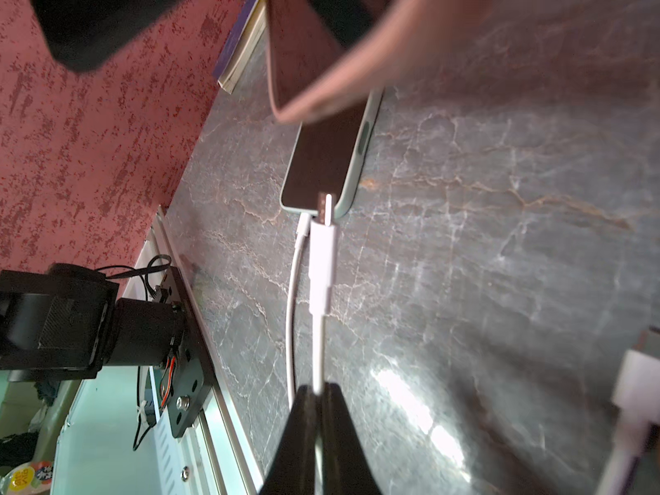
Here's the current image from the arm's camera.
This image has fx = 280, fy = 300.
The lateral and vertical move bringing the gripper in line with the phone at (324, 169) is 0.5 cm to the right and 4.3 cm up.
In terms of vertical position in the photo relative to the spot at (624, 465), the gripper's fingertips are further up.
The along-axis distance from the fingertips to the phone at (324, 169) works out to 13.9 cm.
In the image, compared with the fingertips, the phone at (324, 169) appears higher.
